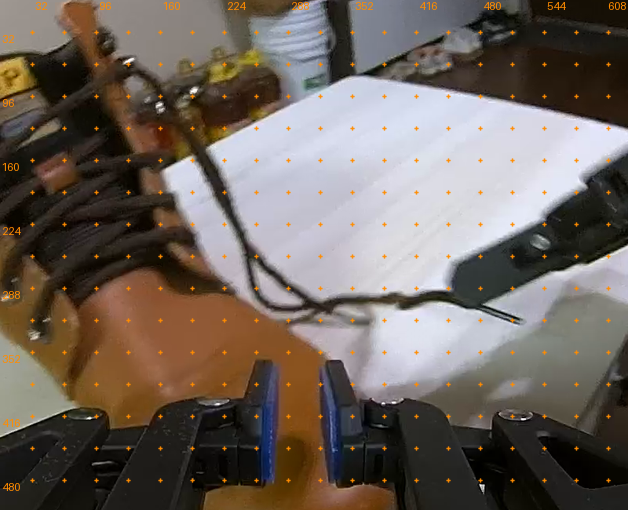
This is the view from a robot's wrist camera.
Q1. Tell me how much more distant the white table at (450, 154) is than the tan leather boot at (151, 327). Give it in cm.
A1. 28.6 centimeters

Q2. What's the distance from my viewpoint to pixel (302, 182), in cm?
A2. 49.6 centimeters

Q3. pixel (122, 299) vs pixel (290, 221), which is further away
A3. Pixel (290, 221)

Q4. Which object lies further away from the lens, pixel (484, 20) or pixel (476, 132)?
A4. Pixel (484, 20)

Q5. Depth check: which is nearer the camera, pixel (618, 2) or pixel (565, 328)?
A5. Pixel (565, 328)

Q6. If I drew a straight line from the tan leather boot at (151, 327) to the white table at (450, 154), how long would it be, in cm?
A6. 35.5 centimeters

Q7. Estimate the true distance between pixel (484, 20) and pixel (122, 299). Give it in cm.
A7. 342.5 centimeters

